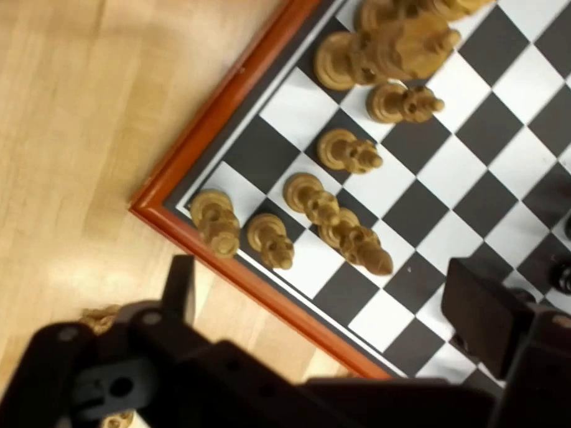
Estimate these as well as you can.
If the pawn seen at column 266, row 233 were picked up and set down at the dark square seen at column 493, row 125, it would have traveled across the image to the right.
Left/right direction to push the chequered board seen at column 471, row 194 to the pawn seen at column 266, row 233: left.
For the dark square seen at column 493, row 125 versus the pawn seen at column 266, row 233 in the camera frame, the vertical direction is up.
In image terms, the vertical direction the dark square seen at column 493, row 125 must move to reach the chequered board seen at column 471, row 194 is down.
